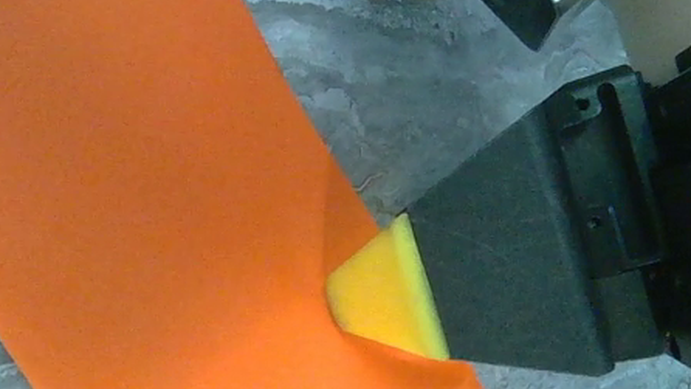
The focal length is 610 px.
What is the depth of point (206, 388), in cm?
15.3
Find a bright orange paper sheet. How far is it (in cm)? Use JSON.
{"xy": [70, 93], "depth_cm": 14.4}
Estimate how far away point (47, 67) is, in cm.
14.2
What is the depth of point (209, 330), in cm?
15.5
